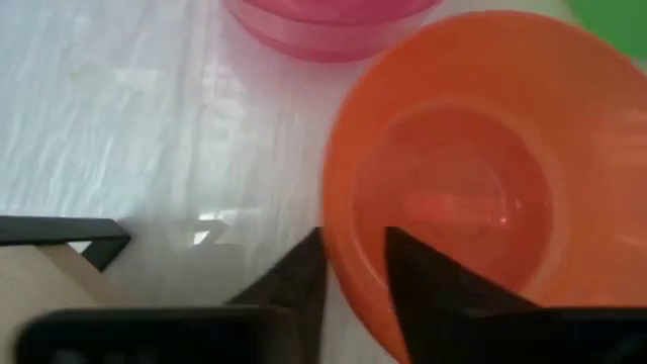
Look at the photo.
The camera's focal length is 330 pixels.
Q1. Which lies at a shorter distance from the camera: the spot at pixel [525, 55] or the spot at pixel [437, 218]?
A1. spot at pixel [525, 55]

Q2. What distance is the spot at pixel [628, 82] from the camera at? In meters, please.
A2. 0.110

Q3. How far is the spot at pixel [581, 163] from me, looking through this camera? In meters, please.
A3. 0.127

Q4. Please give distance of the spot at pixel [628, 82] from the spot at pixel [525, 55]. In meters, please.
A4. 0.034

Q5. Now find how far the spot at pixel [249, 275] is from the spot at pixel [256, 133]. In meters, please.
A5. 0.062

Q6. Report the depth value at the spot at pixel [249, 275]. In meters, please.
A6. 0.137

